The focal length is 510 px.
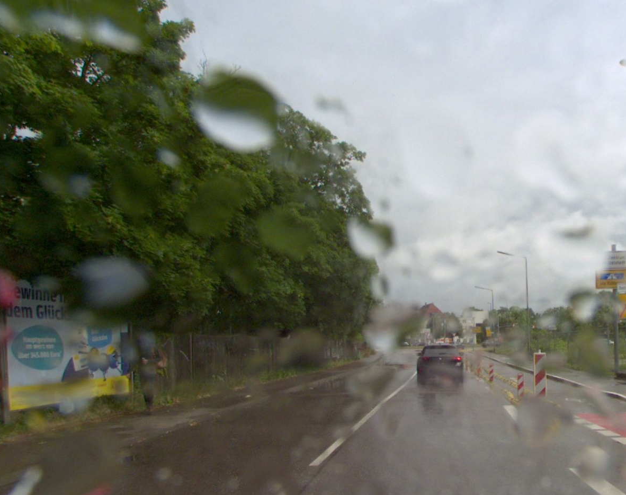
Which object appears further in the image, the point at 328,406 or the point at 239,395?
the point at 239,395

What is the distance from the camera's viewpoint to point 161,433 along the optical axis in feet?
32.7

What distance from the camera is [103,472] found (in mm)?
12449

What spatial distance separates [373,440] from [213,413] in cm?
564

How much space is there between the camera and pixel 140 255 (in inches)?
398

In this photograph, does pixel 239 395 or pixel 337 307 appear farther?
pixel 337 307

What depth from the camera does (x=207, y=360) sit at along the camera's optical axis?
60.3ft

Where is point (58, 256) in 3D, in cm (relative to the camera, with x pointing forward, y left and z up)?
(963, 409, -24)

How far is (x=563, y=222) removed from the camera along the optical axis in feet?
63.1

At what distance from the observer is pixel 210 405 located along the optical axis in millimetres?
13861

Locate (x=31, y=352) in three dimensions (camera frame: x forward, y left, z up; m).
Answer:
(11.27, 5.43, -2.13)

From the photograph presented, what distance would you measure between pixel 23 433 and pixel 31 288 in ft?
9.64

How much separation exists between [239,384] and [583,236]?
47.0 feet

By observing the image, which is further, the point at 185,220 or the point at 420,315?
the point at 420,315

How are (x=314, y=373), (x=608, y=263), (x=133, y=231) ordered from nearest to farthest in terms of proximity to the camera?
(x=133, y=231), (x=608, y=263), (x=314, y=373)

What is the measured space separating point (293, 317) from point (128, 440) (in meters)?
18.9

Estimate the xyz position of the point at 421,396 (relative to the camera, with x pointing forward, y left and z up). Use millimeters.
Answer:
(17764, -3949, -5273)

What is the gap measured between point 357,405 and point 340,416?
6.27 ft

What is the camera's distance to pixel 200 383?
16144 mm

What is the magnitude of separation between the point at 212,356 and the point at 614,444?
1451 cm

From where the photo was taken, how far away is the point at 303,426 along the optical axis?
31.7 ft

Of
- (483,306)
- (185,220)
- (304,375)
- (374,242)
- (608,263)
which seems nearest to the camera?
(185,220)

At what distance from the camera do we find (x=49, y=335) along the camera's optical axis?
38.5ft
